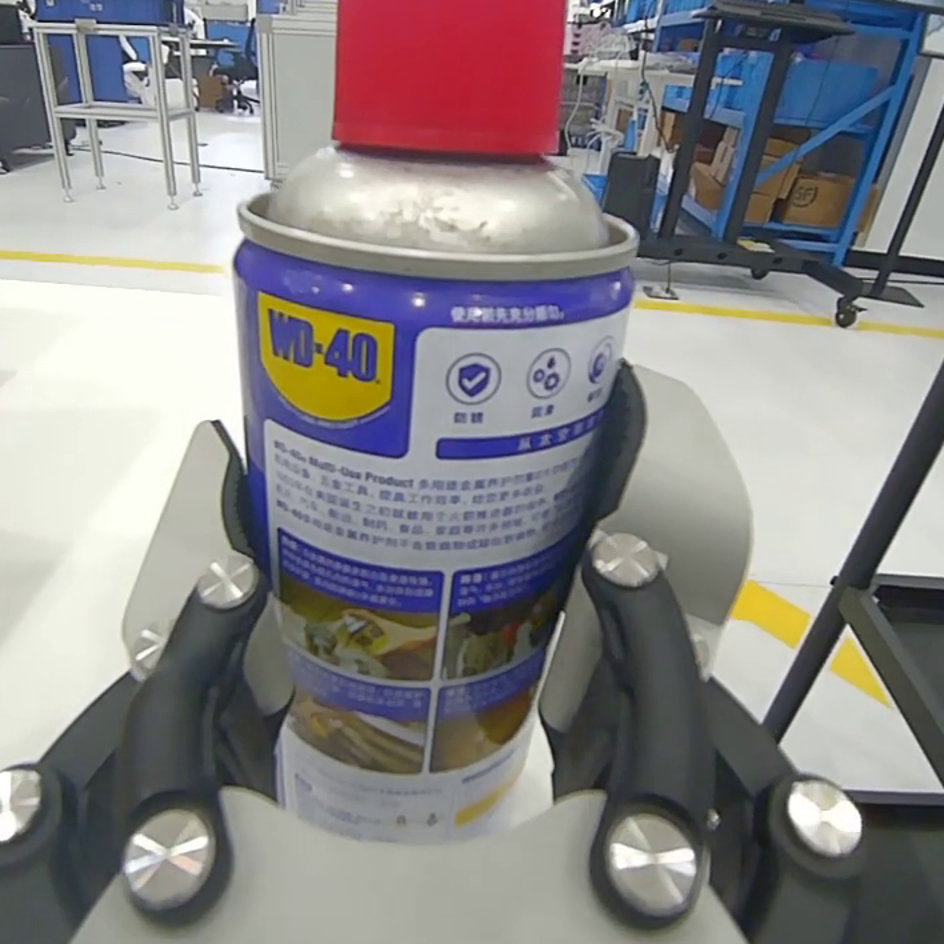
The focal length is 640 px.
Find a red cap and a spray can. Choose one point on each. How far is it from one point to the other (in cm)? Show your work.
Red cap: pixel (450, 54), depth ≈ 7.8 cm
Spray can: pixel (432, 288), depth ≈ 7.6 cm
Difference in the image plane ≈ 3.0 cm
Depth difference = 7.8 - 7.6 = 0.2 cm
Straight-line distance = √(difference in the image plane² + depth difference²) = √(3.0² + 0.2²) = 3.0 cm
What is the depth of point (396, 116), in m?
0.082
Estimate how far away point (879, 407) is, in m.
1.847
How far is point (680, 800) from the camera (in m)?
0.062
